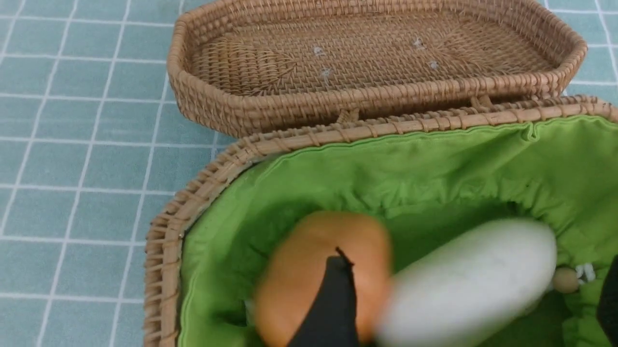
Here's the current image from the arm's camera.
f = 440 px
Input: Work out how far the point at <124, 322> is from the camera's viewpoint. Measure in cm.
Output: Around 29.9 cm.
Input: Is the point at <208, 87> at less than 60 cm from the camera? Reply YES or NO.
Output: YES.
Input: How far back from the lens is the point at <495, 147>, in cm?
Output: Around 26.0 cm.
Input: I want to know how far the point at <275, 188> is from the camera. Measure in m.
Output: Around 0.250 m.
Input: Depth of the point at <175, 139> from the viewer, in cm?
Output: Around 35.6 cm.
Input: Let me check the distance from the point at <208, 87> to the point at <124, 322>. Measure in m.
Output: Around 0.170 m.
